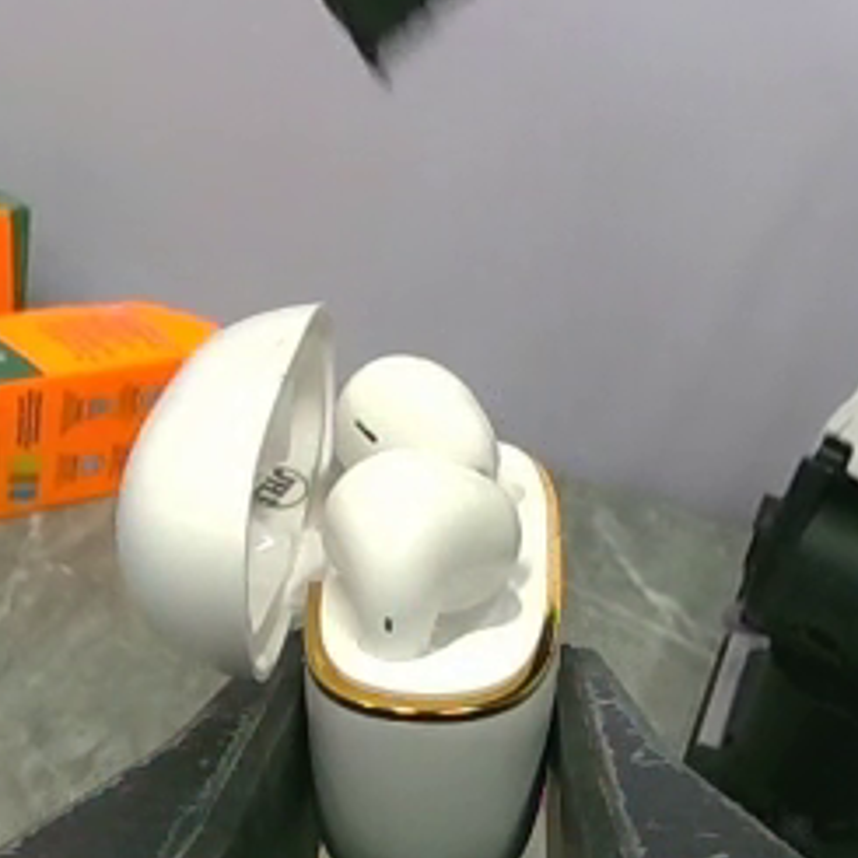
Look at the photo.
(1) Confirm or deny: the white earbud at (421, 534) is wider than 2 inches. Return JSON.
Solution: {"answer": false}
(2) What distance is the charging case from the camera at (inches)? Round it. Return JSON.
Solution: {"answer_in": 4}
